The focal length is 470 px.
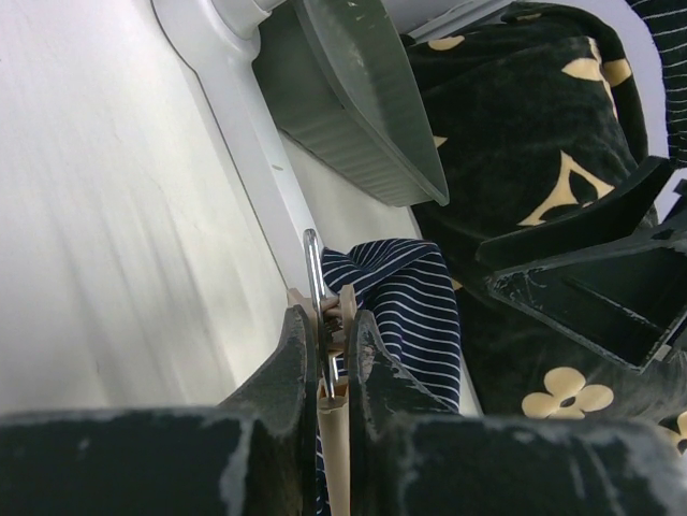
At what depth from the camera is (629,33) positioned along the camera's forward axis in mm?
705

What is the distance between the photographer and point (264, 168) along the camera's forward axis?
0.248 metres

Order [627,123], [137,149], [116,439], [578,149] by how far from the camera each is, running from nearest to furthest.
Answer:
[116,439]
[137,149]
[578,149]
[627,123]

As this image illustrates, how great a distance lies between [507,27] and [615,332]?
0.541 metres

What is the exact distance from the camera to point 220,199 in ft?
0.762

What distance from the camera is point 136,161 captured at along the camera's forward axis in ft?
0.612

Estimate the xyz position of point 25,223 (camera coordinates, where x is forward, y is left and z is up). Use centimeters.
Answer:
(13.6, 9.4, 1.0)

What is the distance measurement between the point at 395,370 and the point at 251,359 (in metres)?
0.133

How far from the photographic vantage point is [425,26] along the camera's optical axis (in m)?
0.732

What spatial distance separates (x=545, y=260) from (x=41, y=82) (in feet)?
0.740

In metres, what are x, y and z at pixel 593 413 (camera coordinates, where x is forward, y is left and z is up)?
(0.595, -0.323, -0.201)

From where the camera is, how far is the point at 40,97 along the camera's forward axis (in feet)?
0.506

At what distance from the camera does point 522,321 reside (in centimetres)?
58.5

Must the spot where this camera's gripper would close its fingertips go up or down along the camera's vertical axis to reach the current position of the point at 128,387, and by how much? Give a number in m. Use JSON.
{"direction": "down", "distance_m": 0.023}

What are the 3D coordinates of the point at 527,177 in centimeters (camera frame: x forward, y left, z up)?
(57.0, -22.6, 9.8)

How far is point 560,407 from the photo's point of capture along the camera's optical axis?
59.0 centimetres

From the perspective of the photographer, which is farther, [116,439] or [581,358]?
[581,358]

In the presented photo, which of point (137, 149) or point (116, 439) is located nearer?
point (116, 439)

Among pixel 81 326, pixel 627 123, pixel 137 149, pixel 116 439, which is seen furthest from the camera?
pixel 627 123

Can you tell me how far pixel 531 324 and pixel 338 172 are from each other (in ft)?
1.120

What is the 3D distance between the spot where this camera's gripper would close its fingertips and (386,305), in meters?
0.109

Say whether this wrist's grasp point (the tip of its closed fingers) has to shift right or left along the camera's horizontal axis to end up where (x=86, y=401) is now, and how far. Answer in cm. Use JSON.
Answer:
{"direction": "left", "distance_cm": 7.4}

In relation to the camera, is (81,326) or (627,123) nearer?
(81,326)

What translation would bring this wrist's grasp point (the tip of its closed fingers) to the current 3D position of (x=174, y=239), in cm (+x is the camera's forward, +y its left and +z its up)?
(4.4, 6.8, 2.7)

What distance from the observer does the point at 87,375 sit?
13.9 cm

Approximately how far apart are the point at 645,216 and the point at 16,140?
30.8 cm

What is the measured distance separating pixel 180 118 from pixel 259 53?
0.253 ft
